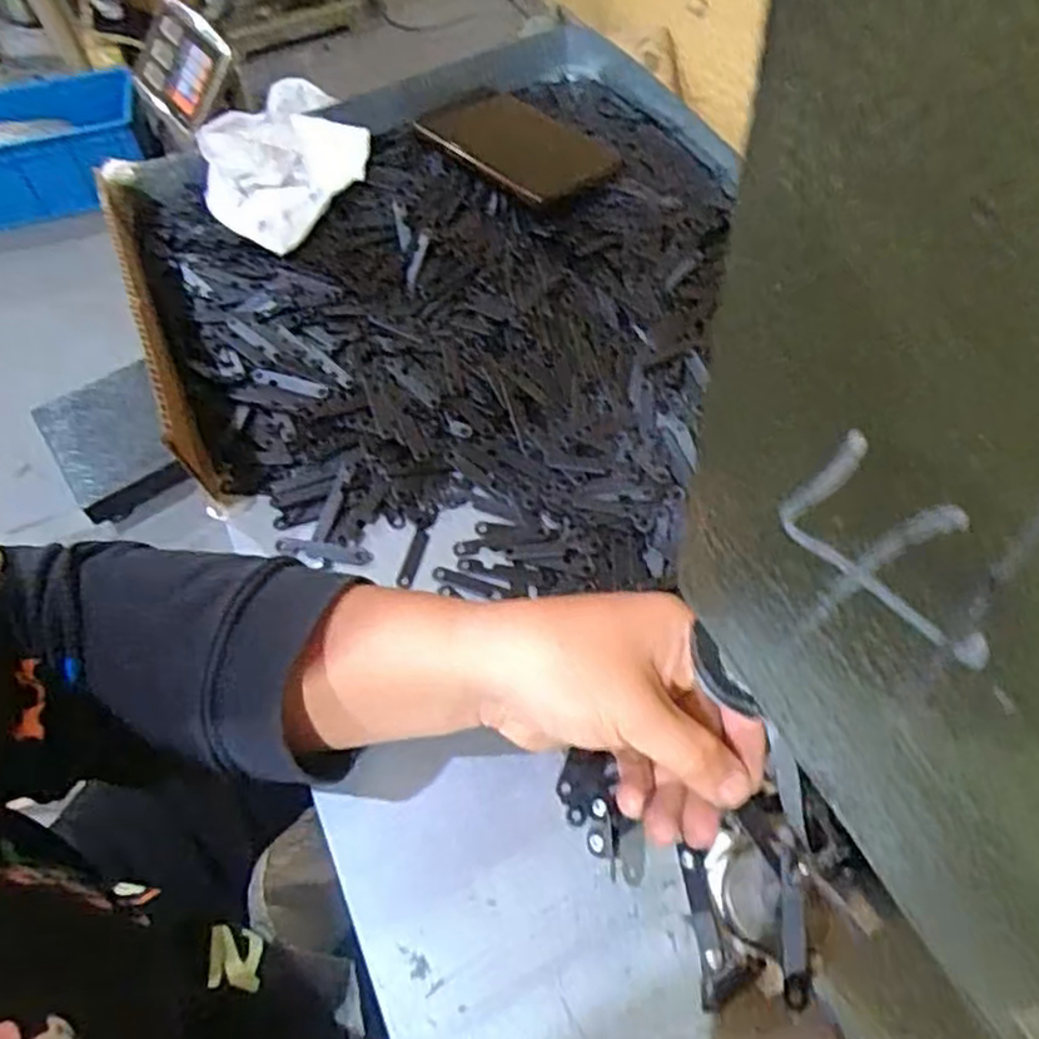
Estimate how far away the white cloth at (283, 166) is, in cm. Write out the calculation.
Edge pixels: (336, 100), (220, 223)
Actual size ≈ 11.8 cm
Apparent size = √((336 − 220)² + (223 − 100)²) = 169 px
Focal length ≈ 820 px
Distance from the camera = focal length × actual size ÷ apparent size = 820 × 11.8 ÷ 169 = 57.3 cm
